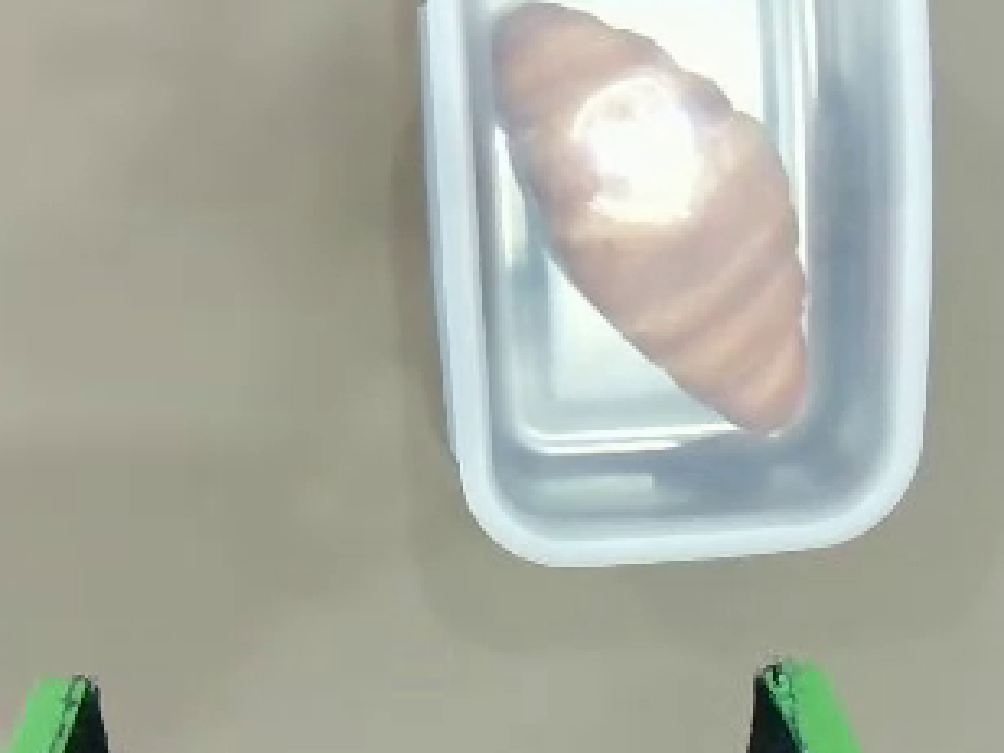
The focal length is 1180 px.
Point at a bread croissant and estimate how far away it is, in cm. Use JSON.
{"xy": [656, 180], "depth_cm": 31.0}
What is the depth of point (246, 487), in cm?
39.0
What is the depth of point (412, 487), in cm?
38.8
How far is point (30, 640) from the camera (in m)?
0.411
